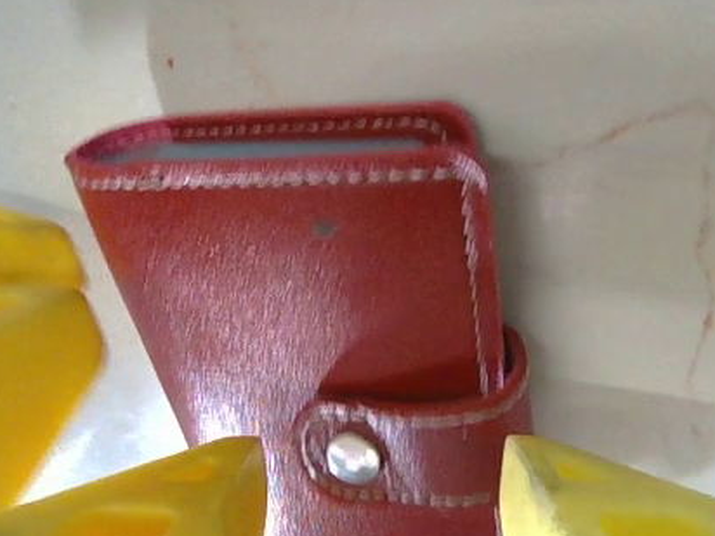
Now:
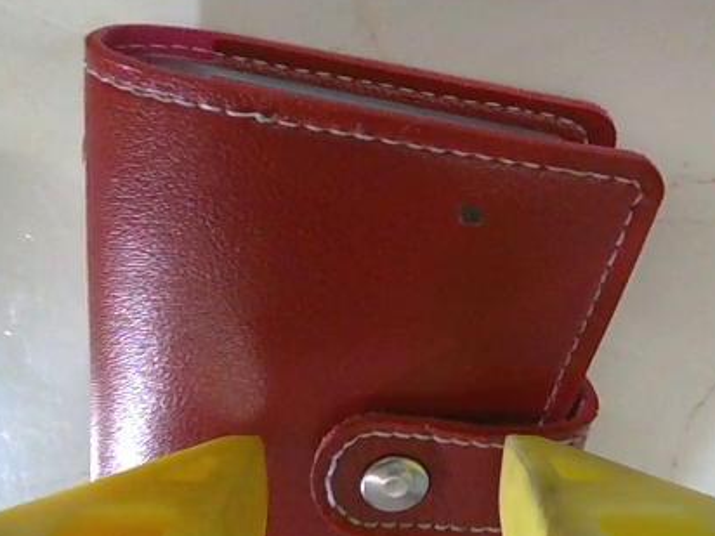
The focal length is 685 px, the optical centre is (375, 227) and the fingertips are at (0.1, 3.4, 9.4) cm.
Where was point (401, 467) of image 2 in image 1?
[352, 443]
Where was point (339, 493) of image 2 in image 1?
[317, 469]
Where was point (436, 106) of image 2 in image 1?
[320, 135]
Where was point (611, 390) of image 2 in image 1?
[595, 362]
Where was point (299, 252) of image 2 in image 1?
[222, 279]
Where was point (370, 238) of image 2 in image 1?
[263, 260]
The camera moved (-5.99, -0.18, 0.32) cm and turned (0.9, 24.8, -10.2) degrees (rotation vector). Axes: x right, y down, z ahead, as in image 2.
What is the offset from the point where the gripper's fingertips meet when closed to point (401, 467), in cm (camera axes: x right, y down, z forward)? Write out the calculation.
In image 1: (352, 443)
Lens distortion: small
With the camera's turn undone = (352, 443) rotated by (-0.9, -24.8, 10.2) degrees = (-17, 447)
Shift in x = -17 - 401 = -418 px
Pixels from centre = -17 - 375 = -392 px
Depth = (focal length × move right - pixels from centre × move ahead) / shift = (685 × (-5.99) - (-392) × 0.32) / (-418) = (-4103.15 - (-125.44)) / (-418) = -3977.71 / (-418) = 9.5 cm
Right of the camera = (x - centre x) × depth / focal length = (401 - 375) × 9.5 / 685 = 0.4 cm
Down from the camera = (y - centre y) × depth / focal length = (467 - 227) × 9.5 / 685 = 3.3 cm
Offset = (right, down, depth) - fingertips = (0.4, 3.3, 9.5) - (0.1, 3.4, 9.4) = (0.3, -0.1, 0.1) cm
Between the fingers? yes
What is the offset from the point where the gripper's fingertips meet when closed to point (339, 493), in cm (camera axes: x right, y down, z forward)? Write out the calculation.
In image 1: (317, 469)
Lens distortion: small
With the camera's turn undone = (317, 469) rotated by (-0.9, -24.8, 10.2) degrees = (-69, 476)
Shift in x = -69 - 339 = -408 px
Pixels from centre = -69 - 375 = -444 px
Depth = (focal length × move right - pixels from centre × move ahead) / shift = (685 × (-5.99) - (-444) × 0.32) / (-408) = (-4103.15 - (-142.08)) / (-408) = -3961.07 / (-408) = 9.7 cm
Right of the camera = (x - centre x) × depth / focal length = (339 - 375) × 9.7 / 685 = -0.5 cm
Down from the camera = (y - centre y) × depth / focal length = (493 - 227) × 9.7 / 685 = 3.8 cm
Offset = (right, down, depth) - fingertips = (-0.5, 3.8, 9.7) - (0.1, 3.4, 9.4) = (-0.6, 0.4, 0.3) cm
Between the fingers? yes
